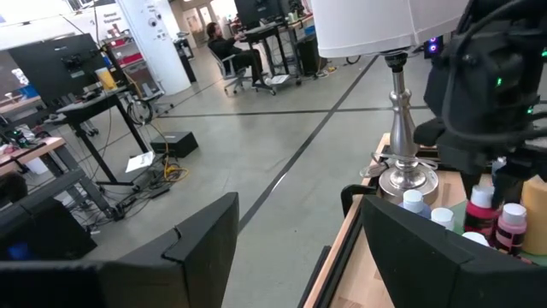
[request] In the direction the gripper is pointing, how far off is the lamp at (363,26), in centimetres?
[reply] 33.8 cm.
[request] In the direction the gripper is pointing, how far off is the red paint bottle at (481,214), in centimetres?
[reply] 23.1 cm.
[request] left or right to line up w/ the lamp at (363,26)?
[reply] Right.
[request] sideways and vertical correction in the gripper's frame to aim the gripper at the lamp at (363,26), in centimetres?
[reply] Right by 11.4 cm, then up by 9.6 cm.
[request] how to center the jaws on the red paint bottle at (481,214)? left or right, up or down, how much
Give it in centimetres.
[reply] Right by 27.1 cm, then down by 14.7 cm.
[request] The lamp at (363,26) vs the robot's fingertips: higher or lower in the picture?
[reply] Higher.
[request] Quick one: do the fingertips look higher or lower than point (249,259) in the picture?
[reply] Higher.
